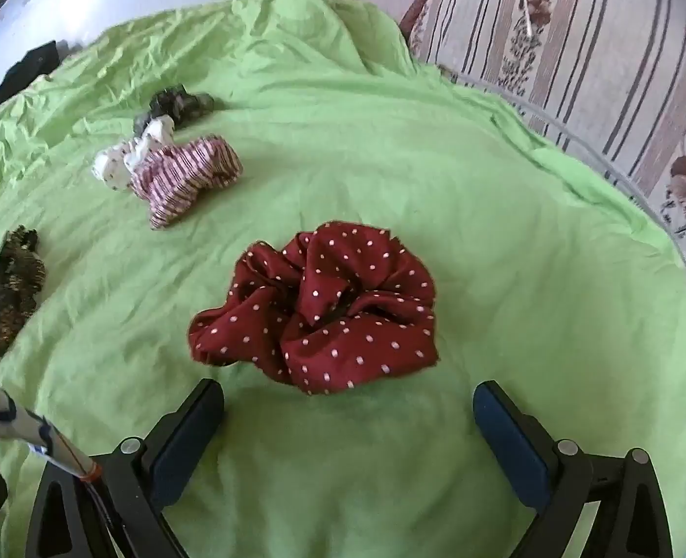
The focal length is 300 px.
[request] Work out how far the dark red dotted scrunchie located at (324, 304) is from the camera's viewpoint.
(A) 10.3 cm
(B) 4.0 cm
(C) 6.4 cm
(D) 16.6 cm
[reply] A
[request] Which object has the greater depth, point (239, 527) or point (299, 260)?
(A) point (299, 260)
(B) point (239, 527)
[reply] A
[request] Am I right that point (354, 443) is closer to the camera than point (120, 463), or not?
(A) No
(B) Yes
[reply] A
